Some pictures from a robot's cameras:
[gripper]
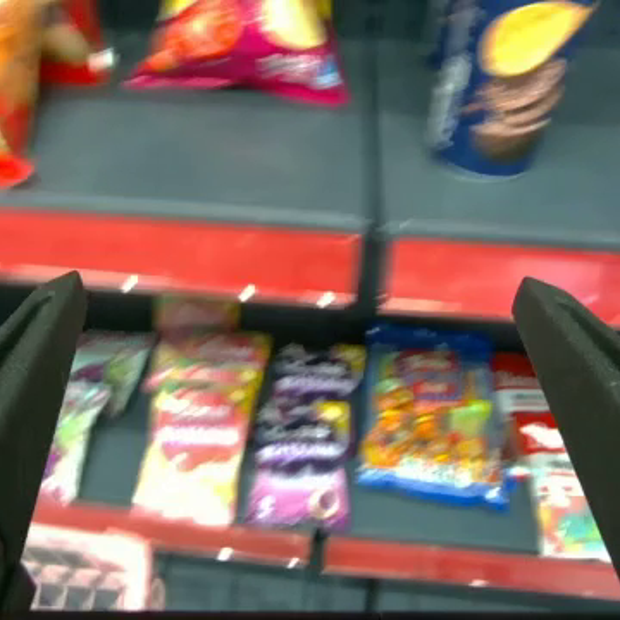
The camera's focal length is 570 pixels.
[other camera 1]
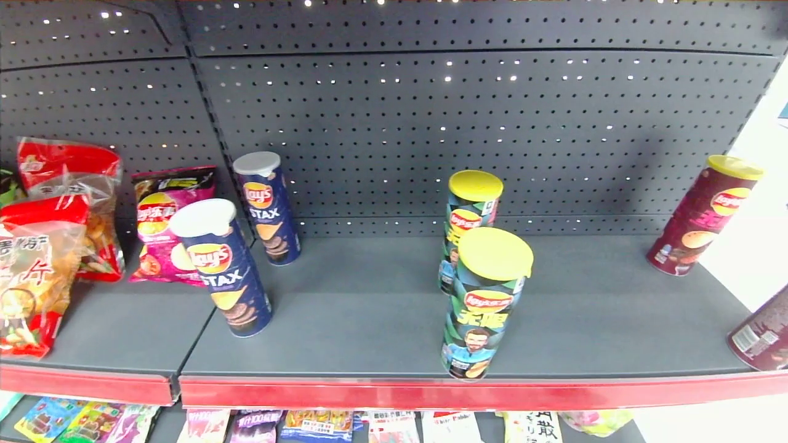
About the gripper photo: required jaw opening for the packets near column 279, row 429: 117 mm.
